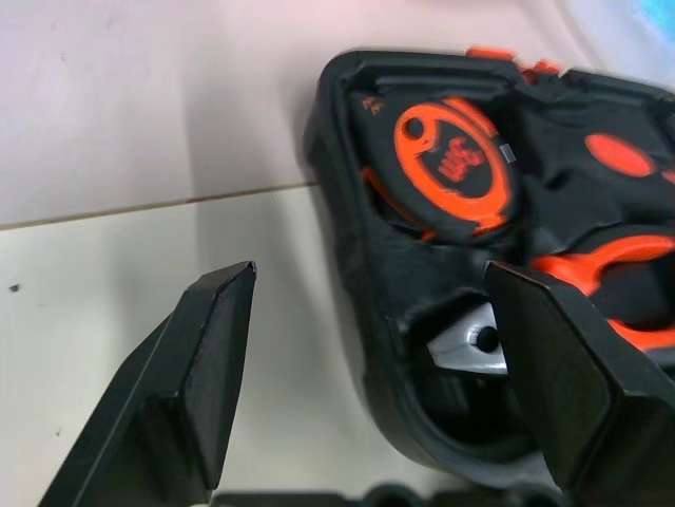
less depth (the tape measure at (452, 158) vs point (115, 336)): point (115, 336)
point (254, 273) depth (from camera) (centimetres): 10
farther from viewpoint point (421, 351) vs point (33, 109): point (33, 109)
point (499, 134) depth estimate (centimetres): 16
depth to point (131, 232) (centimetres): 13
